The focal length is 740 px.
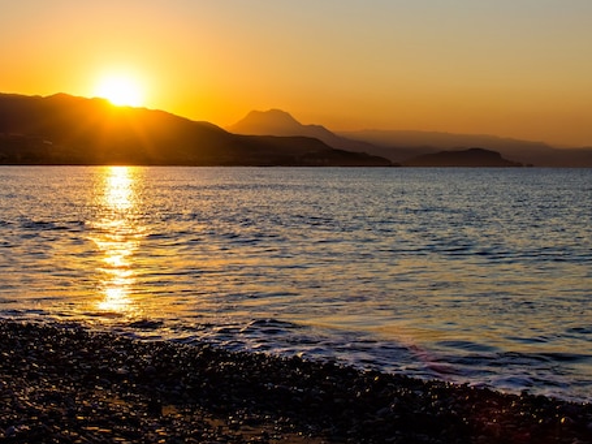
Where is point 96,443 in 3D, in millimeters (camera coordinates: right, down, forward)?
(-2651, 2945, 9791)

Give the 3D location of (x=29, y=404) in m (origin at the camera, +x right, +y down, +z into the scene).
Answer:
(-4.16, 2.84, 11.42)

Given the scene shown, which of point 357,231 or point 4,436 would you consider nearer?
point 4,436

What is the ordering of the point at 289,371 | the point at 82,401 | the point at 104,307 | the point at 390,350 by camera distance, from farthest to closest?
1. the point at 104,307
2. the point at 390,350
3. the point at 289,371
4. the point at 82,401

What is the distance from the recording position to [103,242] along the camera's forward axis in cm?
4437

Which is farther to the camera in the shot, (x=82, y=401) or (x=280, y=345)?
(x=280, y=345)

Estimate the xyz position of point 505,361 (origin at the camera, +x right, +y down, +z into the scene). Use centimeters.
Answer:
(465, 309, 1662)

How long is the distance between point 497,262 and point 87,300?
2031 cm

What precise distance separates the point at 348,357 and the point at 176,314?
22.4 feet

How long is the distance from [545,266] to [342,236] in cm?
1655

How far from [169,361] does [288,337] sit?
4.13 meters

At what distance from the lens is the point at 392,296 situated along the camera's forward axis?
2534cm

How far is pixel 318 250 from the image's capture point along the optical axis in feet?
132

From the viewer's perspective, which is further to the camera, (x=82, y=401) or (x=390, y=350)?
(x=390, y=350)

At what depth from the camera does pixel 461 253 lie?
39317 mm

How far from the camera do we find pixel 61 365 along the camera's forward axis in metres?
14.9

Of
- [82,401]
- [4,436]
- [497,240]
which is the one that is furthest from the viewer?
[497,240]

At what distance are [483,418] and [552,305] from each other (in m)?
13.1

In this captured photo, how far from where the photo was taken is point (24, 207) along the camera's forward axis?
77159 millimetres

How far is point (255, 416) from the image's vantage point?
12.1 meters

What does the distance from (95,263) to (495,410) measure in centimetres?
2536

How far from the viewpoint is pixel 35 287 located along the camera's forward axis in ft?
88.2

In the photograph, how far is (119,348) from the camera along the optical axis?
16.5 metres
